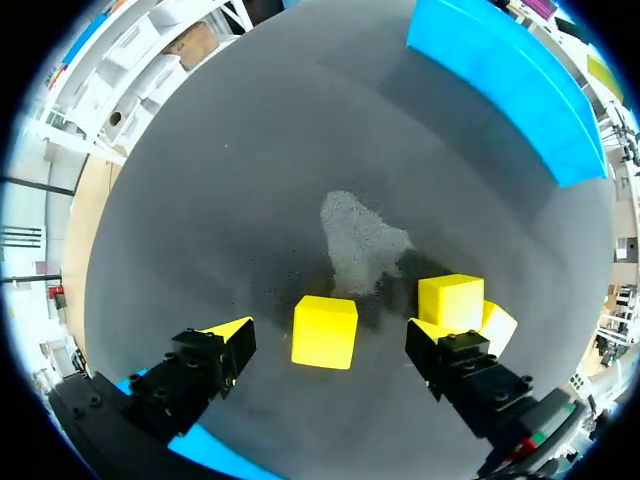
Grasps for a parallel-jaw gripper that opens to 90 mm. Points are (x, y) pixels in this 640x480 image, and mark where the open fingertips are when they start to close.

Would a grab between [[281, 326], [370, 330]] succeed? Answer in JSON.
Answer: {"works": true}

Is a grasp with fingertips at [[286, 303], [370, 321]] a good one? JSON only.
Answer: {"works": true}

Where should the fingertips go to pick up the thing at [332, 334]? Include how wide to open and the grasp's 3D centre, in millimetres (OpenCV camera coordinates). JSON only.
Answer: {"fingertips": [[281, 317], [371, 329]], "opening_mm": 52, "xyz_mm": [-2, 46, 114]}

